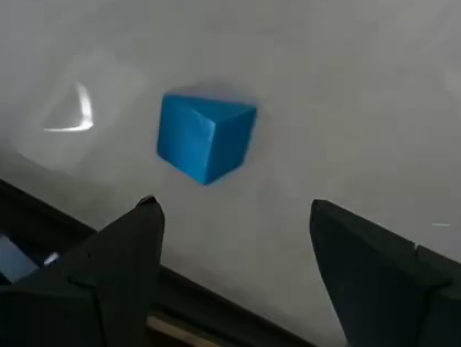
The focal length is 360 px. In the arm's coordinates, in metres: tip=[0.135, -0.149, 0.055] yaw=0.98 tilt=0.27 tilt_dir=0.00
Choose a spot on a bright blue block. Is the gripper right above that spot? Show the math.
Bright blue block: pixel (205, 137)
Going straight down, the gripper lands at: (212, 134)
Gap right in the image ≈ -0.003 m
Gap up in the image ≈ -0.002 m
Image right, in the arm's axes = (cos(yaw), sin(yaw)) = (cos(0.98), sin(0.98)) = (0.557, 0.830)
Image up, in the arm's axes = (-sin(yaw), cos(yaw)) = (-0.830, 0.557)
Move = gap right × image right + gap up × image up = -0.003 × (0.557, 0.830) + (-0.002) × (-0.830, 0.557) = (0.000, -0.004) m
New position = tip + move = (0.135, -0.149) + (0.000, -0.004) = (0.135, -0.153) m
Length of the move = √(0.000² + (-0.004)²) = 0.004 m
Lined up (within 0.02 m)? 0.004 < 0.02, so yes
